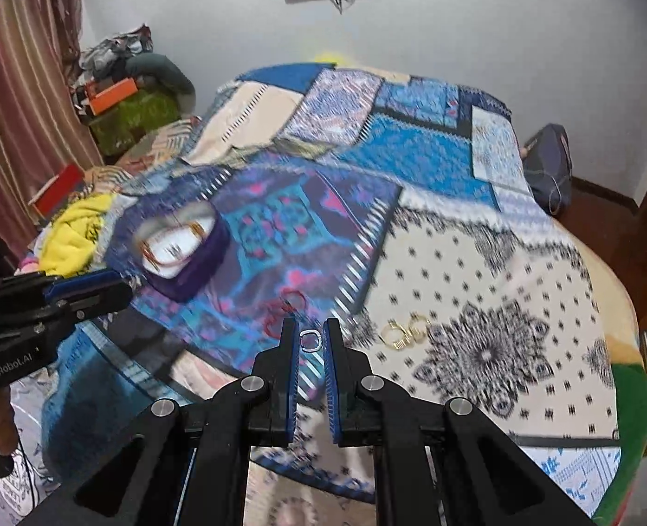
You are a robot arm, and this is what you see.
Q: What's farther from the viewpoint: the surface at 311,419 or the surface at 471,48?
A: the surface at 471,48
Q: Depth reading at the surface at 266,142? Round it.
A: 21 in
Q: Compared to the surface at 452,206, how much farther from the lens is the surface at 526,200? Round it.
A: 3 in
